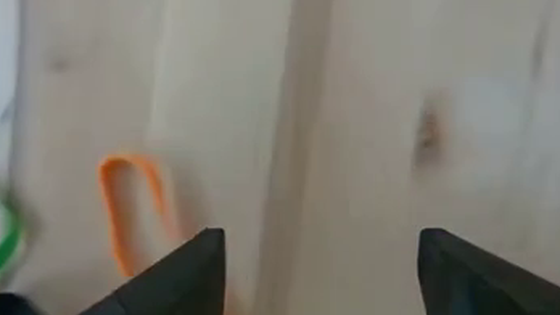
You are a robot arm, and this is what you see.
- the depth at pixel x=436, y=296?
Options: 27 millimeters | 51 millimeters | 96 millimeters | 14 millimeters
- 96 millimeters
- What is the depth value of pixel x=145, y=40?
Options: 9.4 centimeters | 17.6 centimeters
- 17.6 centimeters
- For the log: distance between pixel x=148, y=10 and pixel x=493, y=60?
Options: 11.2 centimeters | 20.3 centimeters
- 11.2 centimeters
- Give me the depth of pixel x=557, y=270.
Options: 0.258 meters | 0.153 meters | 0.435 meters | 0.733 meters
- 0.153 meters
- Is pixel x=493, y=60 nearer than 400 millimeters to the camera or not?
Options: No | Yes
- Yes
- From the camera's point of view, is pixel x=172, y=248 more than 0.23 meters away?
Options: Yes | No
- No
